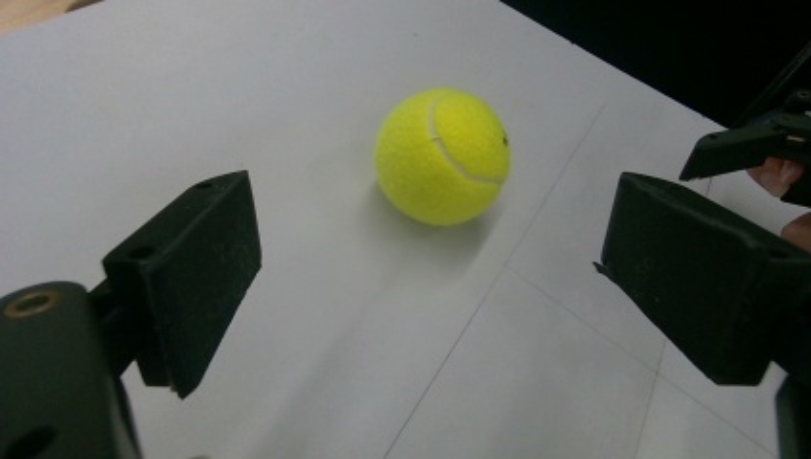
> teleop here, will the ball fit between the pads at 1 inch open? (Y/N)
N
